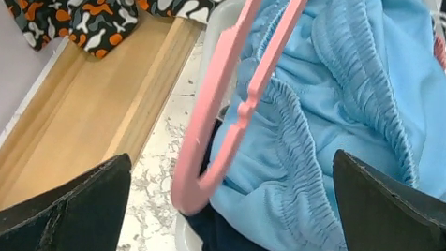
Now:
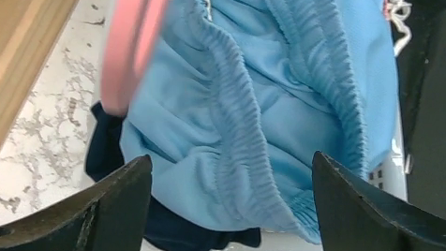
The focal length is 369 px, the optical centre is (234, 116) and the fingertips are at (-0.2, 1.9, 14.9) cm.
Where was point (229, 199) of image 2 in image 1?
[294, 224]
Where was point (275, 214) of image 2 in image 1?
[332, 234]
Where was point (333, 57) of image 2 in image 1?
[377, 93]
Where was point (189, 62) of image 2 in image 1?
[260, 113]
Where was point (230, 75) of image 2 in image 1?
[290, 118]
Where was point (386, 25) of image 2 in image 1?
[442, 65]
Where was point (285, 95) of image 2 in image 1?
[343, 133]
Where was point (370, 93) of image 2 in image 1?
[429, 127]
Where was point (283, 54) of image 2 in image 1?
[338, 98]
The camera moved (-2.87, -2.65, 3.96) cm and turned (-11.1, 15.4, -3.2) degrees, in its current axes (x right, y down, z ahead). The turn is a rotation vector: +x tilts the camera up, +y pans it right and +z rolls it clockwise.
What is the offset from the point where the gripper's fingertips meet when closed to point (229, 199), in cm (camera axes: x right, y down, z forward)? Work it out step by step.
Match in image 1: (294, 224)
Lens distortion: small
Without the rotation = (294, 224) rotated by (11.1, -15.4, 3.2) degrees = (190, 149)
Shift in y = 149 - 199 = -50 px
Pixels from centre = 149 - 116 = 33 px
Depth = (focal length * move down - pixels from centre * move ahead) / shift = (369 * (-2.65) - 33 * 3.96) / (-50) = (-977.85 - 130.68) / (-50) = -1108.53 / (-50) = 22.2 cm
Right of the camera = (x - centre x) * depth / focal length = (229 - 234) * 22.2 / 369 = -0.3 cm
Down from the camera = (y - centre y) * depth / focal length = (199 - 116) * 22.2 / 369 = 5.0 cm
From the fingertips = (right, down, depth) - fingertips = (-0.3, 5.0, 22.2) - (-0.2, 1.9, 14.9) = (-0.1, 3.1, 7.3) cm
Between the fingers? no
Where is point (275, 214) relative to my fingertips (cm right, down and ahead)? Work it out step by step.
Match in image 1: (332, 234)
Lens distortion: small
Without the rotation = (332, 234) rotated by (11.1, -15.4, 3.2) degrees = (224, 158)
Shift in y = 158 - 214 = -56 px
Pixels from centre = 158 - 116 = 42 px
Depth = (focal length * move down - pixels from centre * move ahead) / shift = (369 * (-2.65) - 42 * 3.96) / (-56) = (-977.85 - 166.32) / (-56) = -1144.17 / (-56) = 20.4 cm
Right of the camera = (x - centre x) * depth / focal length = (275 - 234) * 20.4 / 369 = 2.3 cm
Down from the camera = (y - centre y) * depth / focal length = (214 - 116) * 20.4 / 369 = 5.4 cm
From the fingertips = (right, down, depth) - fingertips = (2.3, 5.4, 20.4) - (-0.2, 1.9, 14.9) = (2.5, 3.5, 5.5) cm
Between the fingers? no
